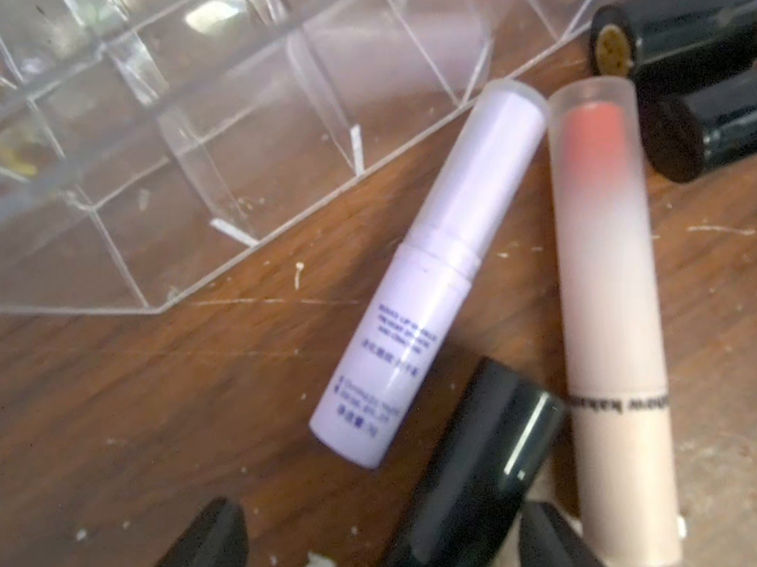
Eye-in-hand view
Prompt: In which lateral direction, left or right, does the organizer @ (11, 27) sit relative to the gripper?
a. left
b. right
Response: a. left

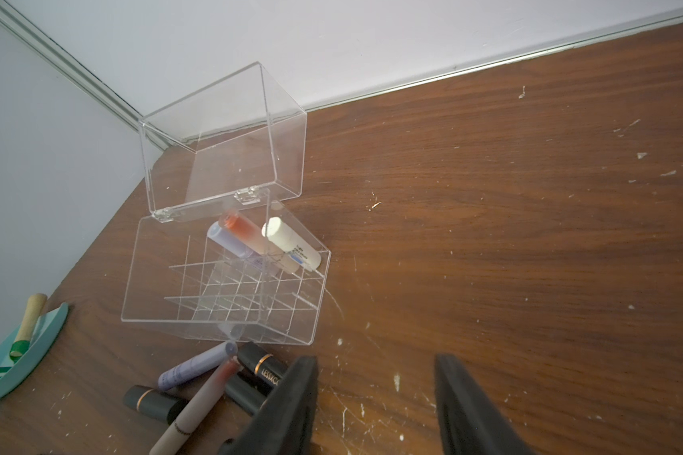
Prompt: In which lateral direction, left or right, does the organizer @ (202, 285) sit relative to the gripper?
a. right
b. left
Response: b. left

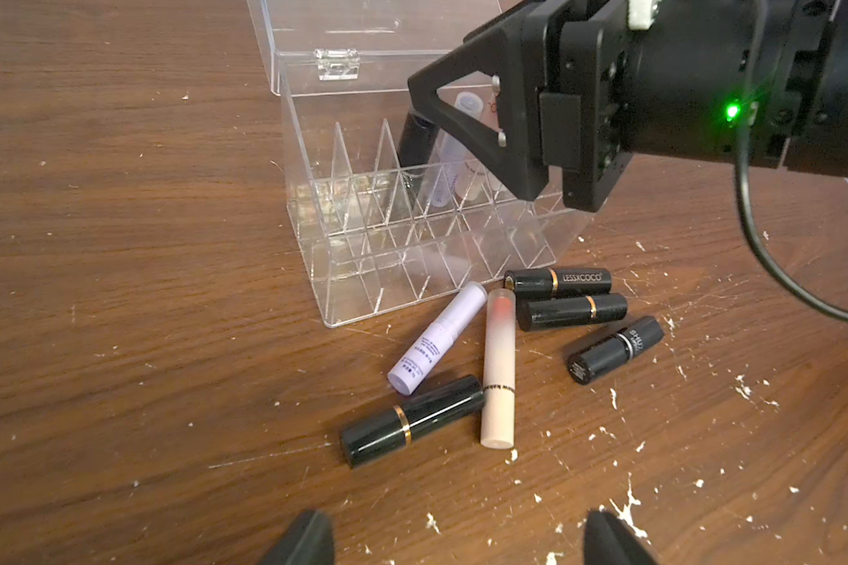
Prompt: In which lateral direction, left or right, does the white tube @ (411, 371) sit relative to the gripper?
a. left
b. right
Response: a. left

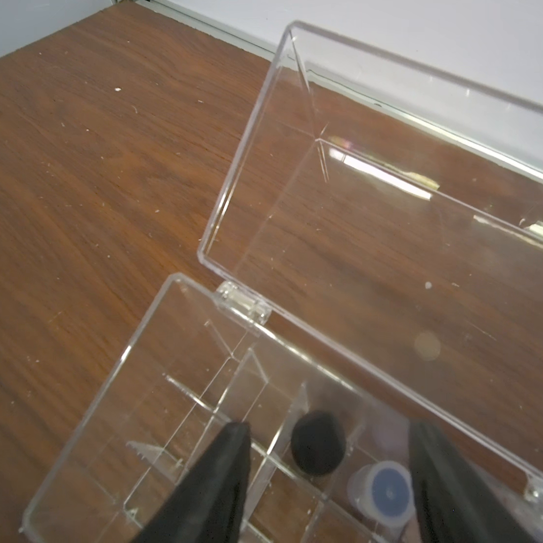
Prompt: In which lateral direction, left or right, does the organizer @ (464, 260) sit relative to the gripper?
a. right
b. left
Response: a. right

